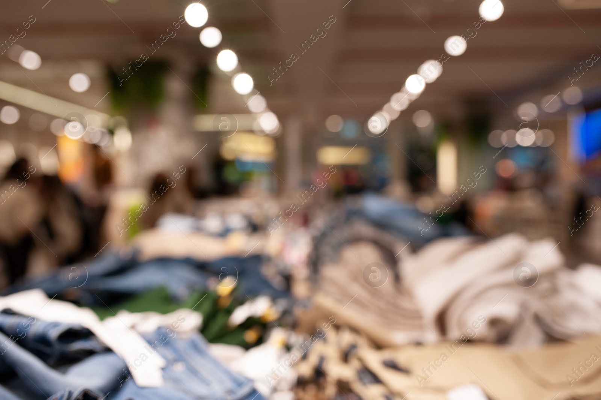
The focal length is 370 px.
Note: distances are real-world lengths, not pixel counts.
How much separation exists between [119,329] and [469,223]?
4.86 meters

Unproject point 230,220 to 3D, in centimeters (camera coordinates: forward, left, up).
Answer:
(235, 45, -13)

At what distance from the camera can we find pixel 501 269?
3.64ft

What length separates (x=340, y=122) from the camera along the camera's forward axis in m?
11.8

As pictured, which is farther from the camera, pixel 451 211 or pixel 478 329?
pixel 451 211

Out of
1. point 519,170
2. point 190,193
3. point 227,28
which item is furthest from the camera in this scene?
point 519,170

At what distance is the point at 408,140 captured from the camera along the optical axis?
13.7m

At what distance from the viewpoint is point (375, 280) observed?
1294 millimetres

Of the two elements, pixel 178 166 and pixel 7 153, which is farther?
pixel 7 153

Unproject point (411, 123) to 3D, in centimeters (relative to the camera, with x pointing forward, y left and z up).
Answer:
(1173, -358, 246)

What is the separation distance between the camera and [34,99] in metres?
8.52

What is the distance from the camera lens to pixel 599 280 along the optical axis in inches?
38.1

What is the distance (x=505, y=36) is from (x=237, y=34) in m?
3.41

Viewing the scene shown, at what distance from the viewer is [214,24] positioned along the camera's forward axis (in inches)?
113

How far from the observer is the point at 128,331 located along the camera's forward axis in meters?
0.71

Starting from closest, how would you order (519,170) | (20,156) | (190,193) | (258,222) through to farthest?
1. (258,222)
2. (20,156)
3. (190,193)
4. (519,170)

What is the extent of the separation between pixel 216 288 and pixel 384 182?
13.5 metres

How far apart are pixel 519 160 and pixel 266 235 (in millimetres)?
15908

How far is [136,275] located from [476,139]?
9.85 m

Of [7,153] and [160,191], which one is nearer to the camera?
[160,191]

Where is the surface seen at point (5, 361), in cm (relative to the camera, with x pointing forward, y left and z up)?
(56, 45, -25)

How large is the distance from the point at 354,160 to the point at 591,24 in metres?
10.6

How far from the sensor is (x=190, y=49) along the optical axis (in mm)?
5324
